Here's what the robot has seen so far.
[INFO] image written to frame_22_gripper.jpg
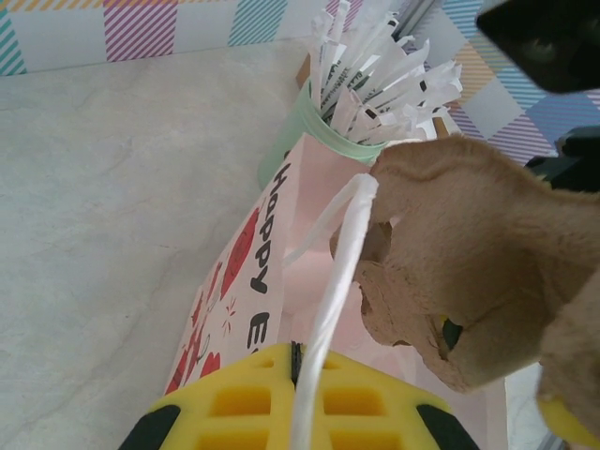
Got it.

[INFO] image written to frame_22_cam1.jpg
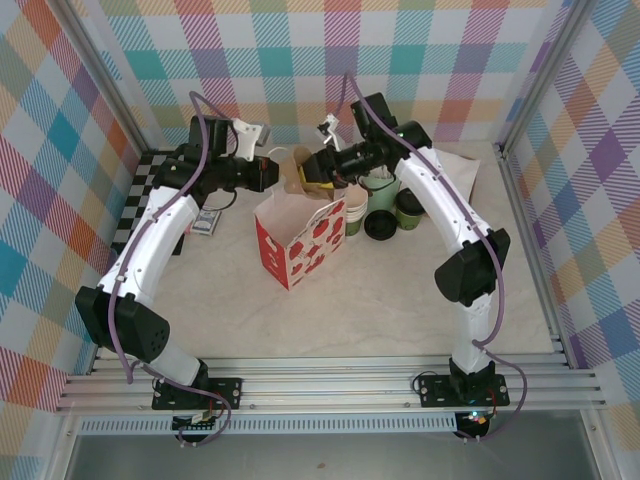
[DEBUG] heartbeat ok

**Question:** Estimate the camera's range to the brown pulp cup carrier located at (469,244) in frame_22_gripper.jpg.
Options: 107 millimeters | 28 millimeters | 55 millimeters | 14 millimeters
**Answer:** 107 millimeters

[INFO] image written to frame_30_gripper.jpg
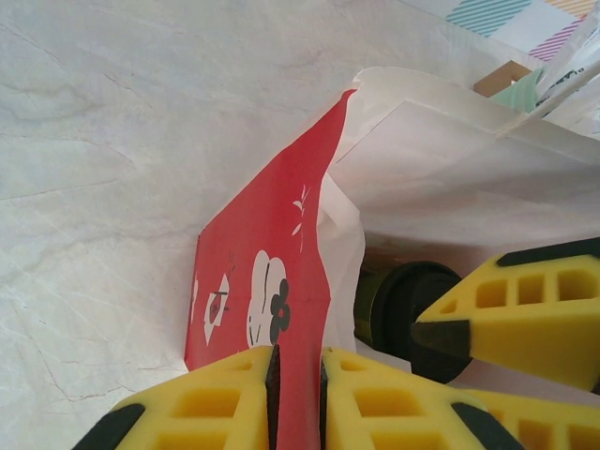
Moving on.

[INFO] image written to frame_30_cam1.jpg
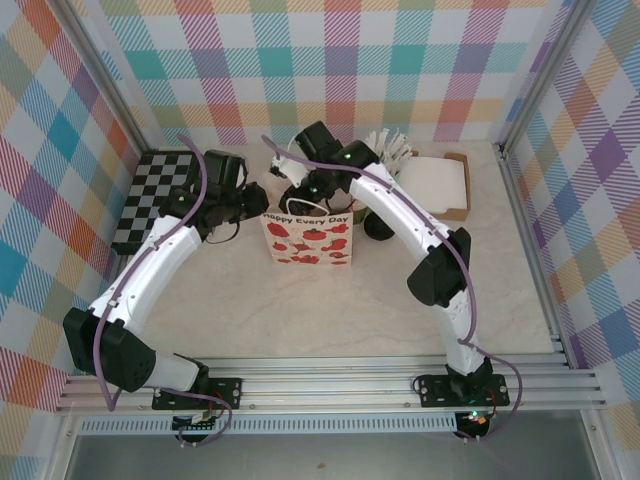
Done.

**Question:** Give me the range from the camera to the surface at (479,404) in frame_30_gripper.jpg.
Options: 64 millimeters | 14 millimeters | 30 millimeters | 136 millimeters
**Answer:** 64 millimeters

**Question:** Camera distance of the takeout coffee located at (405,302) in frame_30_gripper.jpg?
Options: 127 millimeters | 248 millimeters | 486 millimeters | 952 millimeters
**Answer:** 248 millimeters

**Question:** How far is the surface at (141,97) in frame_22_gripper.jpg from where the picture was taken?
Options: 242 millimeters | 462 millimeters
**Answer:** 462 millimeters

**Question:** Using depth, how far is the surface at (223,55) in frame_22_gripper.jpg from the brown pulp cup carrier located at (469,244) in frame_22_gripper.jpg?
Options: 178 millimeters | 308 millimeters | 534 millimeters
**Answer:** 534 millimeters

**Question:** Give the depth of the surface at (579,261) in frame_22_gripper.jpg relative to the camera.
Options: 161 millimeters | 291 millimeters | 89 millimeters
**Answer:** 89 millimeters

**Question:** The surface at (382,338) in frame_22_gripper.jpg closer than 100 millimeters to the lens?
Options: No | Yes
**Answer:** No

